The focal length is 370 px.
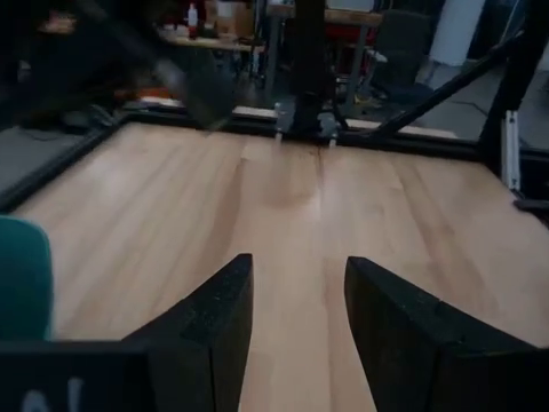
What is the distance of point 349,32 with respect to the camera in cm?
268.3

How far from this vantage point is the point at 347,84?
9.704 ft

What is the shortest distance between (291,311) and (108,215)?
0.267 metres

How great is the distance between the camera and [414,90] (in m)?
3.192

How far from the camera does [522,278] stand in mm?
434

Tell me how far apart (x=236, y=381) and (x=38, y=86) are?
17.3 centimetres

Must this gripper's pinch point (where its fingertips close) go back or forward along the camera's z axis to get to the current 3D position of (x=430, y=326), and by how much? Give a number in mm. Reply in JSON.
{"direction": "back", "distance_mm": 45}

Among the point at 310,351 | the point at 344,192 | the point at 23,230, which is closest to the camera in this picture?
the point at 23,230

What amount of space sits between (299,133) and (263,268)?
0.392 metres

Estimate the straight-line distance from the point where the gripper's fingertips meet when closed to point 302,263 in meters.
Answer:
0.318

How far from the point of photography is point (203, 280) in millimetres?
384

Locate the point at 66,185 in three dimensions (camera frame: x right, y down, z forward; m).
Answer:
(-0.293, -0.028, 0.517)

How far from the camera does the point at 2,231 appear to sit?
0.249 metres

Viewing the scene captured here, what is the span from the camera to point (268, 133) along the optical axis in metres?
0.750

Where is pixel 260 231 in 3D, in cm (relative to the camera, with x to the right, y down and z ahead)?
(-1.8, 3.3, 46.8)

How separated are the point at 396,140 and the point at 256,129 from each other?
0.281 meters

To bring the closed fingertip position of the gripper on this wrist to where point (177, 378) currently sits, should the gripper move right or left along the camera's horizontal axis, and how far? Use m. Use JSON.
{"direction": "left", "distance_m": 0.020}

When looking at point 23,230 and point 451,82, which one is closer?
point 23,230

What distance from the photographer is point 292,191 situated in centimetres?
56.5

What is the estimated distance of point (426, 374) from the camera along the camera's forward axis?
2.48 inches

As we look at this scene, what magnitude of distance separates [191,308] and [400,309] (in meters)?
0.040

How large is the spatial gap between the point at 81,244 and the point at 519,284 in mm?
504

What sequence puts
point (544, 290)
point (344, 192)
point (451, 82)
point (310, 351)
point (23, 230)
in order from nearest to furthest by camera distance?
point (23, 230) < point (310, 351) < point (544, 290) < point (344, 192) < point (451, 82)

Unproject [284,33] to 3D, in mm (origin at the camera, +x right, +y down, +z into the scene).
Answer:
(65, -1165, 2508)

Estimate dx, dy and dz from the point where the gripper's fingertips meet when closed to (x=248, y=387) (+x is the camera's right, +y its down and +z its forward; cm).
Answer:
(-2.9, 12.3, 17.9)

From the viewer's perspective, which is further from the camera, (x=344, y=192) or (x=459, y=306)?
(x=344, y=192)

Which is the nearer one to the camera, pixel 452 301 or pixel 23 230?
pixel 23 230
